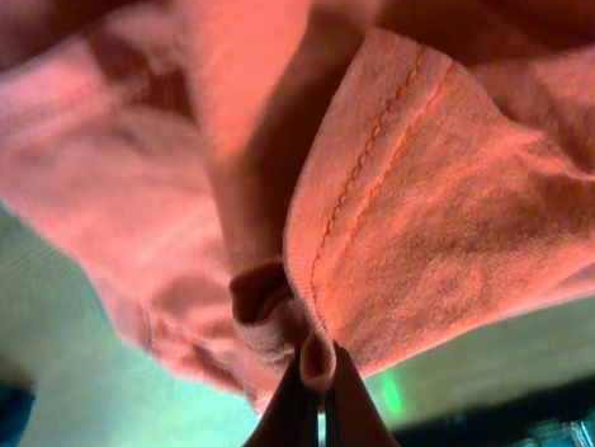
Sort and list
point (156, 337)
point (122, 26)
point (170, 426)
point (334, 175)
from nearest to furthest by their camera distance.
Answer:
1. point (122, 26)
2. point (334, 175)
3. point (156, 337)
4. point (170, 426)

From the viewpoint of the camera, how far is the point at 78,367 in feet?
0.76

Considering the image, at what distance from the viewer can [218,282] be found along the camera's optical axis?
0.17m

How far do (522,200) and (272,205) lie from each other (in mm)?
88

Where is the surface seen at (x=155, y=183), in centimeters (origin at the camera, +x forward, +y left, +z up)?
(13.4, 4.5, 1.3)

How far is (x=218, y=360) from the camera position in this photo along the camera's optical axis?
0.651 feet

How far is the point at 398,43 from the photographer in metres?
0.11

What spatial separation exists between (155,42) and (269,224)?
0.223ft

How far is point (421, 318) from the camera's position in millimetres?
155

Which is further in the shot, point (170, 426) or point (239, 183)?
point (170, 426)

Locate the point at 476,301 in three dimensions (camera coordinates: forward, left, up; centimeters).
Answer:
(15.3, -6.8, -3.0)

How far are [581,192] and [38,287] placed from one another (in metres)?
0.22

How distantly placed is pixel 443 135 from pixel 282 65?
5.2 cm

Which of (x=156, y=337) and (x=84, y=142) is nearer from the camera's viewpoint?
(x=84, y=142)

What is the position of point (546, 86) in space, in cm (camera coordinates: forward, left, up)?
(11.8, -7.5, 4.1)

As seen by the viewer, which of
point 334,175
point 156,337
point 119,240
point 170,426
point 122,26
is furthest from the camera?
point 170,426

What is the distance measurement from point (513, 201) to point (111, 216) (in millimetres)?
137

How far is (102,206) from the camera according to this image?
0.446ft

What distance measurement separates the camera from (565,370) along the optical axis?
0.876 ft

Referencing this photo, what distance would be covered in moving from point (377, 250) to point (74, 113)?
0.323 ft

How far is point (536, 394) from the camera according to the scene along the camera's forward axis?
0.969 feet

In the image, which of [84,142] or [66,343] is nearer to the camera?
[84,142]

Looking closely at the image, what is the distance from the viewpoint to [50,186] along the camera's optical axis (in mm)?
128
